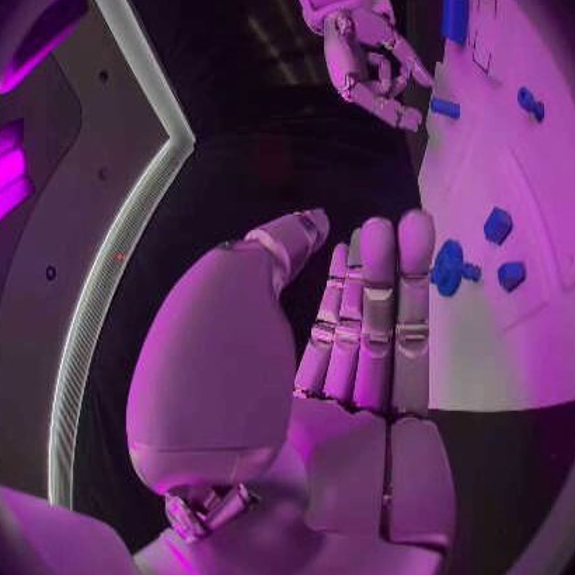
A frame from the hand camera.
Operator: Estimate the distance from the camera to the spot at [250, 136]. Reply in plain English.
Robot: From where the picture was taken, the spot at [250, 136] is about 42.0 inches away.
Operator: distance camera the spot at [164, 195]
Reply in plain English.
Robot: From where the picture was taken, the spot at [164, 195] is about 45.7 inches away.
Operator: I want the one farther from the camera, the spot at [299, 90] or the spot at [234, 104]. Reply in plain English.
Robot: Between the spot at [299, 90] and the spot at [234, 104], the more distant from the lens is the spot at [234, 104].
Operator: Next, the distance between the spot at [250, 136] and the spot at [164, 195]. Reply in plain English.
Robot: distance from the spot at [250, 136] to the spot at [164, 195] is roughly 28.0 inches
Operator: Which is further into the scene, the spot at [166, 103] or the spot at [335, 167]? Reply in plain English.
Robot: Of the spot at [166, 103] and the spot at [335, 167], the one sitting further away is the spot at [166, 103].
Operator: What distance separates the spot at [226, 215] from the camera? Reply in plain English.
Robot: The z-distance from the camera to the spot at [226, 215] is 35.0 inches.
